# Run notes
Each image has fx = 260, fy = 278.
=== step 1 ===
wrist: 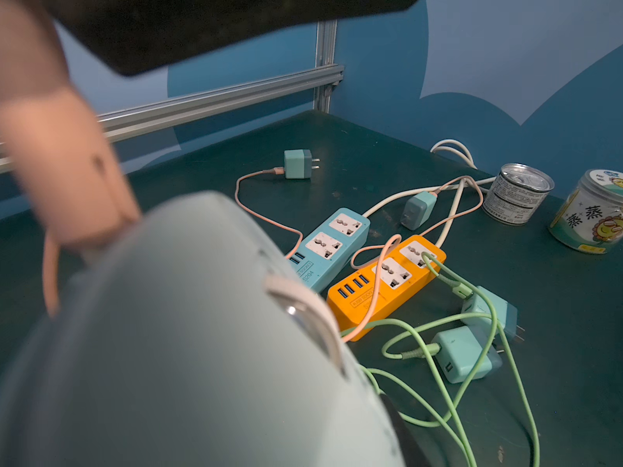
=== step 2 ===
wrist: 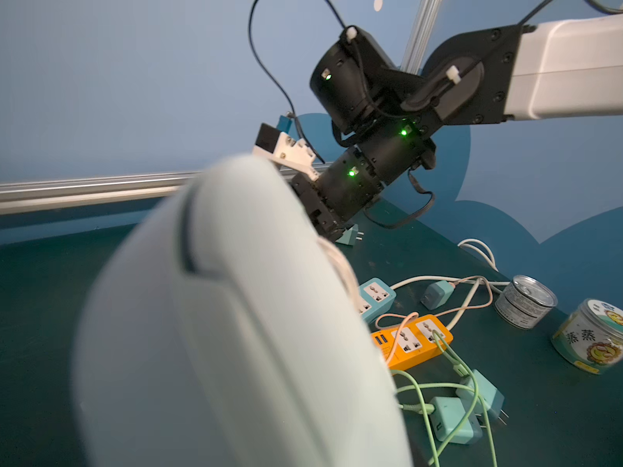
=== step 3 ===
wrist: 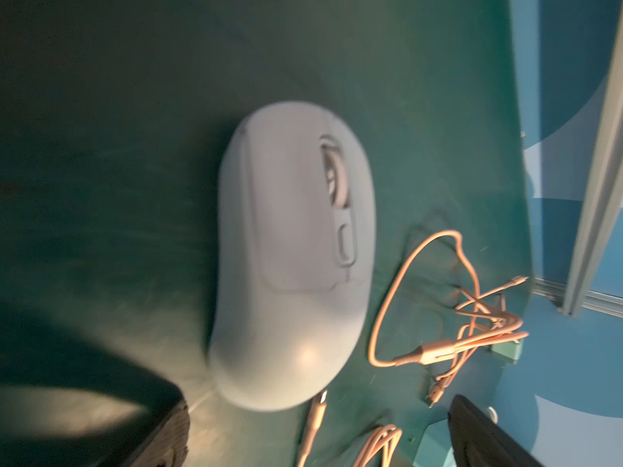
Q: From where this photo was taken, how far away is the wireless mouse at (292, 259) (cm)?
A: 7.9
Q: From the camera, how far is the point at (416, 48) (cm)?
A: 14.4
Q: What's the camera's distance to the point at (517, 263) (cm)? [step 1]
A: 34.6
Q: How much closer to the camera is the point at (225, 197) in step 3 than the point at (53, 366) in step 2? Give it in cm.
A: 17.6
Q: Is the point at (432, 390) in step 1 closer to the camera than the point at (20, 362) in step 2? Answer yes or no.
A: yes
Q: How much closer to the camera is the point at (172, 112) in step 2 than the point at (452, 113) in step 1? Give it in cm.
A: 9.8
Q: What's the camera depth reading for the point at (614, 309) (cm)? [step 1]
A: 30.4
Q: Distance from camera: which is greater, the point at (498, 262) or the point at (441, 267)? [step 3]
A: point at (498, 262)
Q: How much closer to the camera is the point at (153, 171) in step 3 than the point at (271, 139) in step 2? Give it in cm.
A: 20.5
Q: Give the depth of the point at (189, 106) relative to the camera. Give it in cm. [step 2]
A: 47.5
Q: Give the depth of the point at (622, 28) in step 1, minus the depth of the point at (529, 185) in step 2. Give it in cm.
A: -17.0
